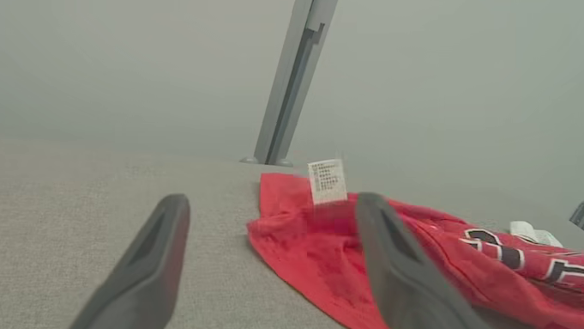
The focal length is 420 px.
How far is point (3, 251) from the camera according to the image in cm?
24.6

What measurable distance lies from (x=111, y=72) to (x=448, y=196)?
1.712 feet

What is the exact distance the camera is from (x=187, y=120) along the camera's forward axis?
27.83 inches

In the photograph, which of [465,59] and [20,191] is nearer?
[20,191]

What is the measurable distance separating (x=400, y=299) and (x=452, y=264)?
0.802 ft

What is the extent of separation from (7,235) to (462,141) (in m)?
0.88

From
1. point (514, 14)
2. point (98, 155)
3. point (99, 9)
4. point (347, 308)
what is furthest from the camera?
point (514, 14)

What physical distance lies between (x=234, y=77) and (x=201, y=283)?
1.605ft

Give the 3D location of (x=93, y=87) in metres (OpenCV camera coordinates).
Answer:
(-0.300, -0.117, 0.628)

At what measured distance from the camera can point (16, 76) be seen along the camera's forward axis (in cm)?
58.4

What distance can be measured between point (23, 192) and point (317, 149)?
0.59 m

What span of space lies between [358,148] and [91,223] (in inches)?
25.21

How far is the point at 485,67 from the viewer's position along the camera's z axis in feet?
2.83

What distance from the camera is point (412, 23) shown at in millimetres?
768

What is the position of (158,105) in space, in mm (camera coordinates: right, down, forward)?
(-216, -96, 678)

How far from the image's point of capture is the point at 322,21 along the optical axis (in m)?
0.72

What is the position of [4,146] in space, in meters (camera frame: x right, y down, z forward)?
(-0.253, -0.016, 0.359)

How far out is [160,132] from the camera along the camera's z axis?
700 mm

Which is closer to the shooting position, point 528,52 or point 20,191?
point 20,191

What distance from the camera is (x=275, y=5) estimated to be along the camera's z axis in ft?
2.20

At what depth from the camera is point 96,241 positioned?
0.28m

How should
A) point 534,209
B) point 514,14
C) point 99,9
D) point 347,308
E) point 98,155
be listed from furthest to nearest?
point 514,14 → point 534,209 → point 99,9 → point 98,155 → point 347,308

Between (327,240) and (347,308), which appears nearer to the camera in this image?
(347,308)
